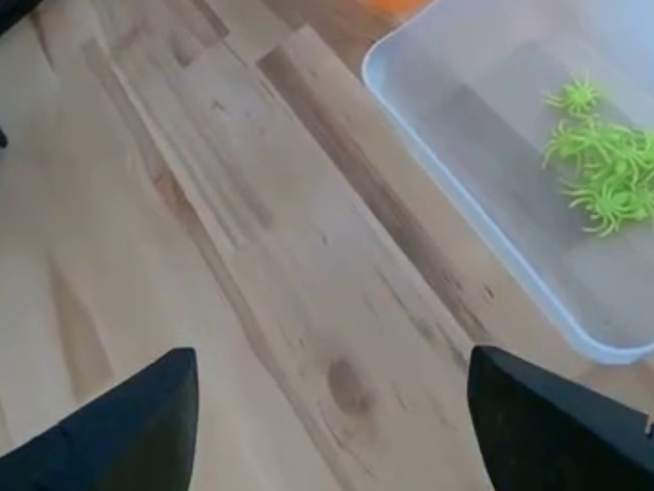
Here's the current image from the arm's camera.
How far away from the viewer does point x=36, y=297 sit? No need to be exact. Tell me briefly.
The distance from the camera to point x=36, y=297 is 40 cm.
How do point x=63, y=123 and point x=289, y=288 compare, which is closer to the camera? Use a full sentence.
When point x=63, y=123 and point x=289, y=288 are compared by distance to the camera, the closer is point x=289, y=288.
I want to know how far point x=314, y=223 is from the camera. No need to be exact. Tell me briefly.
The distance between the lens and point x=314, y=223 is 35 cm.
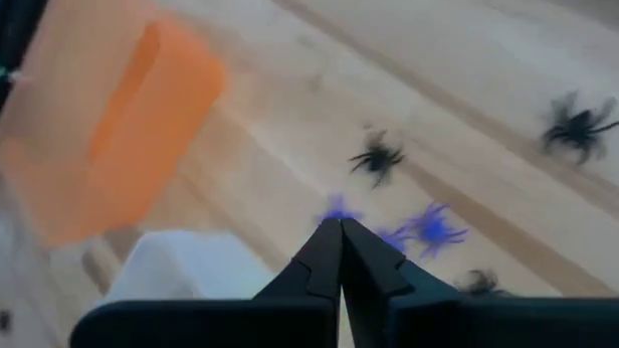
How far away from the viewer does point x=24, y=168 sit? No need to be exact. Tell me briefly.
The distance from the camera to point x=24, y=168 is 27 cm.
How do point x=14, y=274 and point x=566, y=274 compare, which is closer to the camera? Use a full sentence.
When point x=14, y=274 and point x=566, y=274 are compared by distance to the camera, the closer is point x=566, y=274.
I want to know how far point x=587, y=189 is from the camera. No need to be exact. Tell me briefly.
The distance between the lens and point x=587, y=189 is 16 cm.
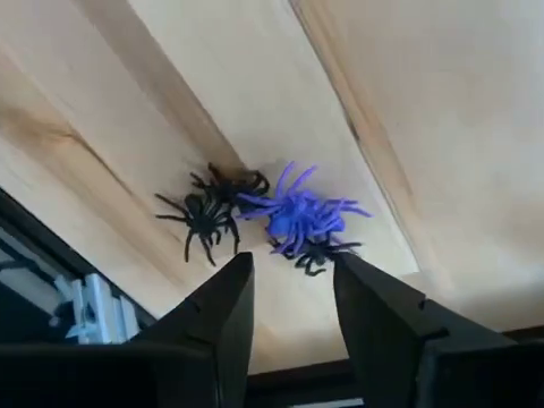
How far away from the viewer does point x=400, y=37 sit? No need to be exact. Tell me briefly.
The distance from the camera to point x=400, y=37 is 9 cm.
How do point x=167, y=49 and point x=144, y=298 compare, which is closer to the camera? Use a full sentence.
When point x=167, y=49 and point x=144, y=298 are compared by distance to the camera, the closer is point x=167, y=49.
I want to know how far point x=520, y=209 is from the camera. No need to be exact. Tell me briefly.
The distance between the lens and point x=520, y=209 is 12 cm.
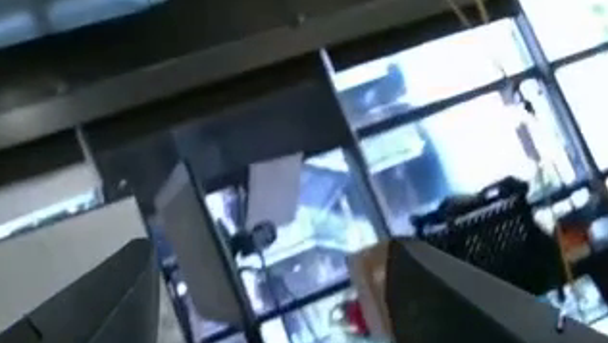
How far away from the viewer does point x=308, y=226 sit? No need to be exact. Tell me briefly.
The distance from the camera to point x=308, y=226 is 372 cm.
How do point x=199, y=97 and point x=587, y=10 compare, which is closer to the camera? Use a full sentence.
When point x=199, y=97 and point x=587, y=10 are compared by distance to the camera, the closer is point x=199, y=97.
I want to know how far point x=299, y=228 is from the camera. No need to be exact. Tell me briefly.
The distance between the lens and point x=299, y=228 is 370 cm.
